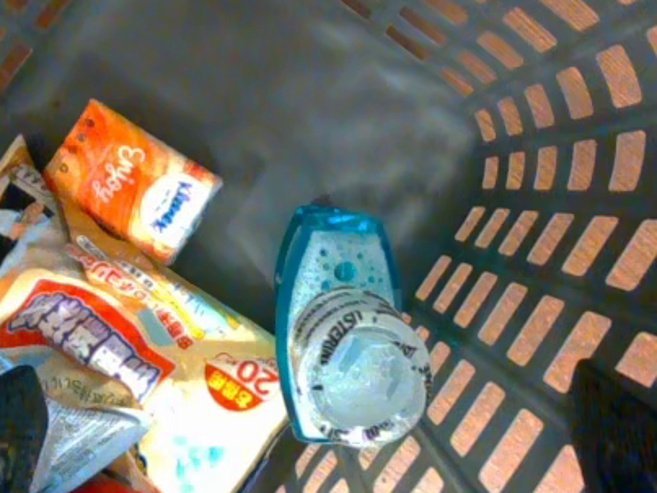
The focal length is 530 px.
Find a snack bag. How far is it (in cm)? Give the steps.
Position in the image: (129, 178)
Edge pixels: (63, 140), (196, 224)
Size in the image = √((196 − 63)² + (224 − 140)²) = 157 px
Physical size ≈ 7.6 cm
Depth = focal length × physical size / size in the image = 530 × 7.6 / 157 = 25.7 cm
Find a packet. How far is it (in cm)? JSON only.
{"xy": [129, 341], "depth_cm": 24.6}
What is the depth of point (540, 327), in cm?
18.2
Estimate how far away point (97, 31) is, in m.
0.28
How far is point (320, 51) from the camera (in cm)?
29.1
